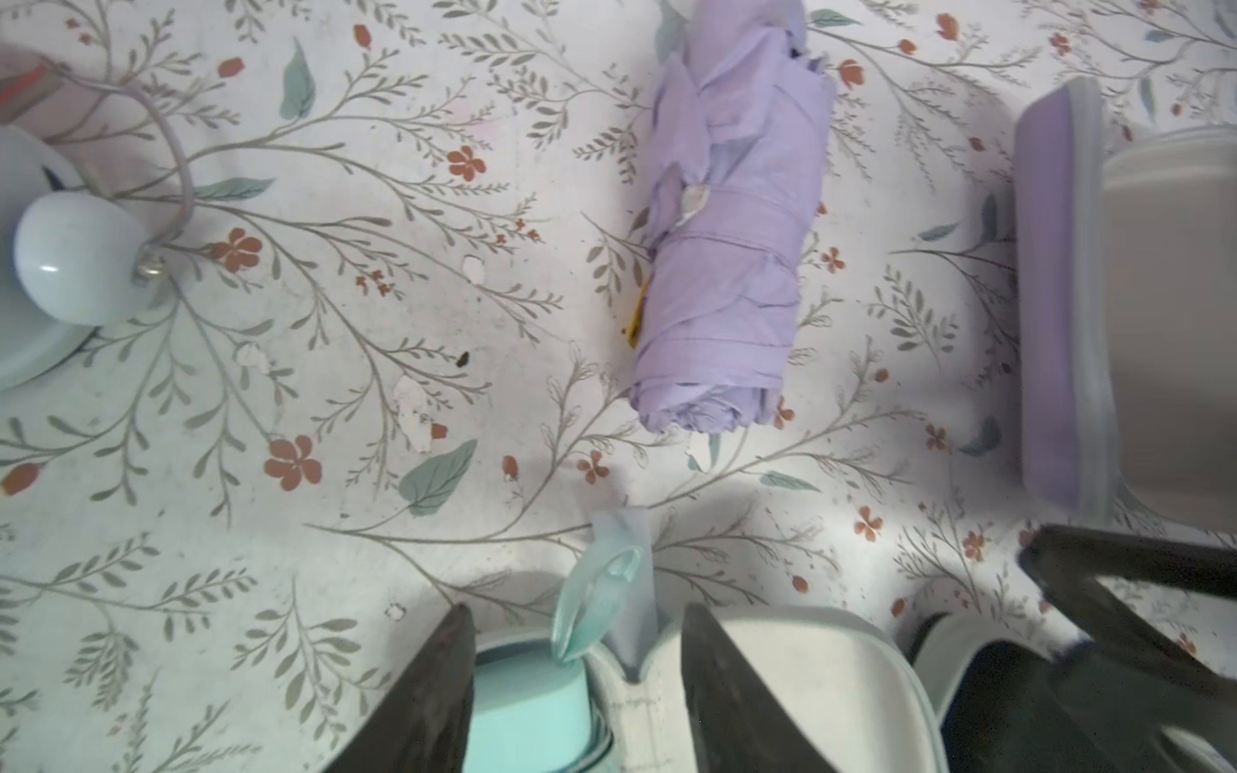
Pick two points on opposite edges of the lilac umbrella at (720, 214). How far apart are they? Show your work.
Actual size ≈ 5.7 cm
Opposite edges: (650, 204), (809, 228)
Apparent size = √((809 − 650)² + (228 − 204)²) = 161 px
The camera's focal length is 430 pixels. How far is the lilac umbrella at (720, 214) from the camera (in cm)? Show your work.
Depth = focal length × actual size / apparent size = 430 × 5.7 / 161 = 15.2 cm
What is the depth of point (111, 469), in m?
0.143
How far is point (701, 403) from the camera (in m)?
0.142
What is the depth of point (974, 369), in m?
0.204
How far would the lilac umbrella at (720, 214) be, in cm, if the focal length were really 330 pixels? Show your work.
Depth = focal length × actual size / apparent size = 330 × 5.7 / 161 = 11.7 cm
